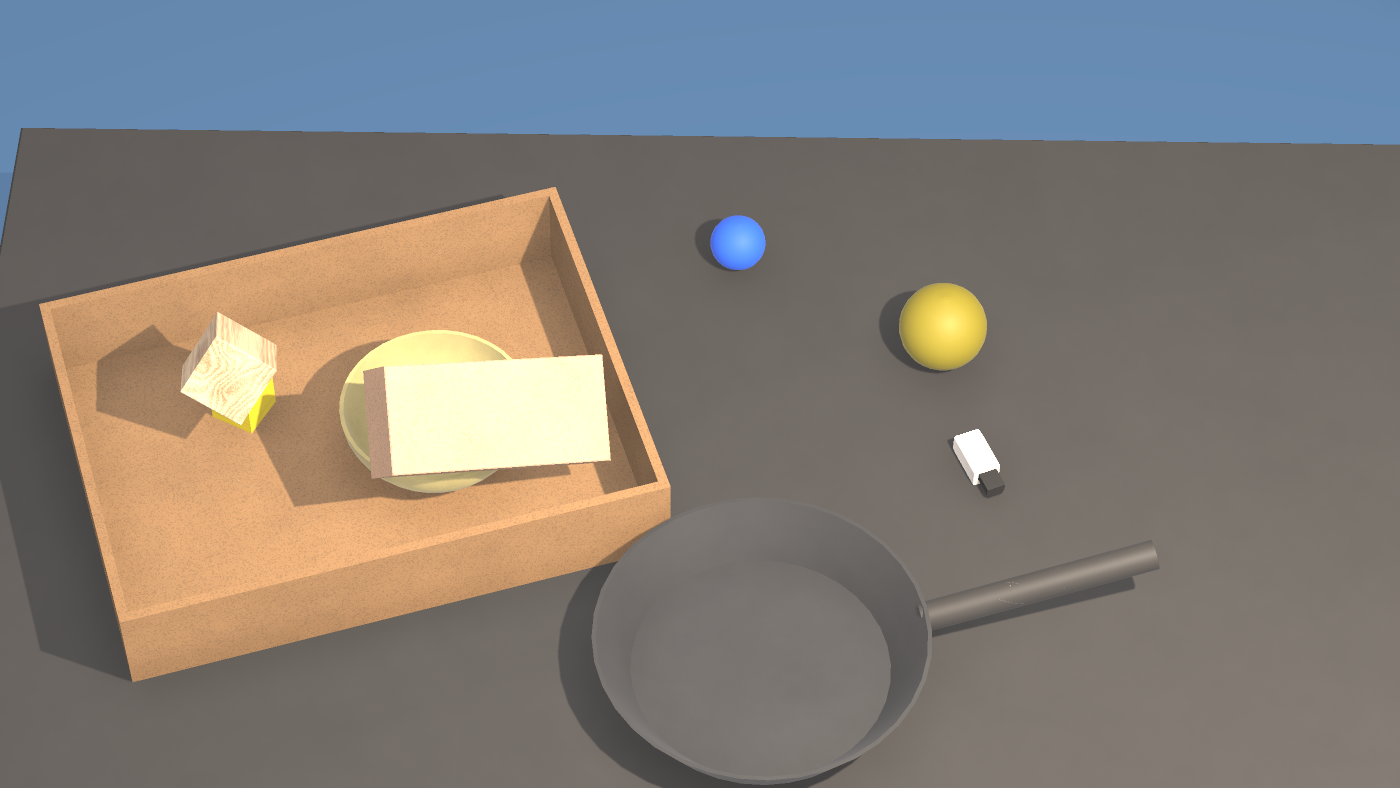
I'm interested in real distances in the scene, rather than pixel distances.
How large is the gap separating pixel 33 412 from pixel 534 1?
1.603 m

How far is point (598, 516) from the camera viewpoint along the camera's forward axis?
8.012ft

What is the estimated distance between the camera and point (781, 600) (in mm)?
2467

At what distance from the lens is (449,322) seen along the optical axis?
2626 mm

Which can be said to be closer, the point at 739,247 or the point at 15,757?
the point at 15,757

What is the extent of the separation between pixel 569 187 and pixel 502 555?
1.293 ft

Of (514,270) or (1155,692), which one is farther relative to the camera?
(514,270)

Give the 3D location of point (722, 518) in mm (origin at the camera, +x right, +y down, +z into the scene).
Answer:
(16, 90, 2474)

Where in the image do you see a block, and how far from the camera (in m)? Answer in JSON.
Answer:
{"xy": [229, 368], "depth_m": 2.471}

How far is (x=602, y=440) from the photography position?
2.474 m

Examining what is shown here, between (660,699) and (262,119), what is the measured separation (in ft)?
5.555

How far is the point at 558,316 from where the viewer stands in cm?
263.1

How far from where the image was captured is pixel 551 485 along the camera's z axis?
253.1cm

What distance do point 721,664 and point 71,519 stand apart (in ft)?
1.624

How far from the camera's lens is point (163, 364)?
8.525ft

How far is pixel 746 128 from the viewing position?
3946 mm

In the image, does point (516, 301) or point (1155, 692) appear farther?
point (516, 301)

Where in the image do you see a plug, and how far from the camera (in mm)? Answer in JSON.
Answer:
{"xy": [979, 462], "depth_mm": 2531}

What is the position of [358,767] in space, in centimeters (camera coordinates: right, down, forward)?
(-23.9, 26.1, 238.2)
